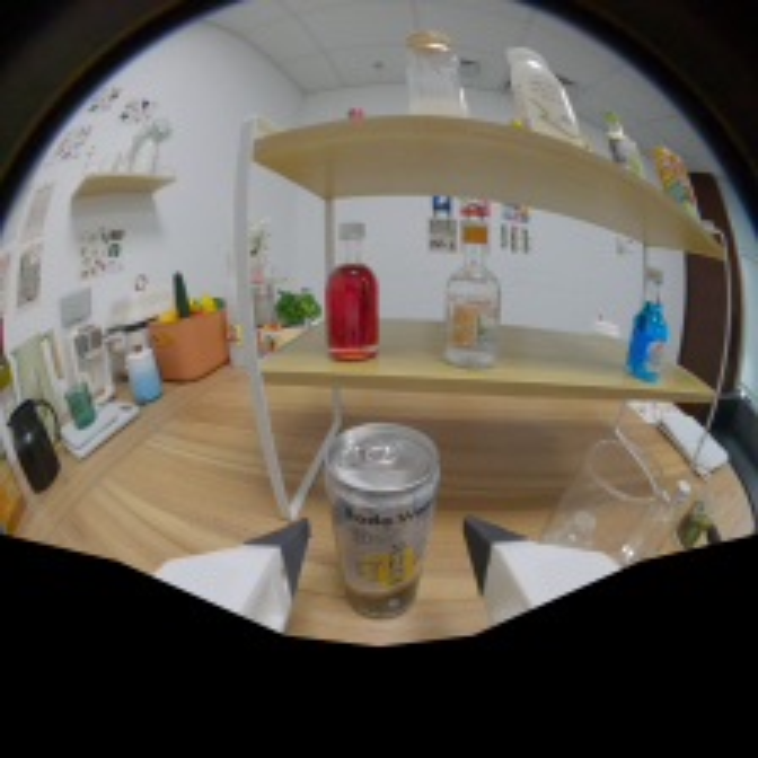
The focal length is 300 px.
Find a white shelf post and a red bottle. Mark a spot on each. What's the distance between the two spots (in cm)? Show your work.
White shelf post: at (248, 340), depth ≈ 18.8 cm
Red bottle: at (353, 296), depth ≈ 19.4 cm
Gap across the image ≈ 7.8 cm
Depth gap = 19.4 - 18.8 = 0.6 cm
Total distance = sqrt(gap across the image^2 + depth gap^2) = sqrt(7.8^2 + 0.6^2) = 7.8 cm
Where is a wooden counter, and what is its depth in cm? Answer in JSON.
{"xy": [187, 492], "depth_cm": 27.8}
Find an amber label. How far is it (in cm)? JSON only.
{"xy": [472, 306], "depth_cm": 18.1}
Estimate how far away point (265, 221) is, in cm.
116.3
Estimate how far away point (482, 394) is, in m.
0.183
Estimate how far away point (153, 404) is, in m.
0.484
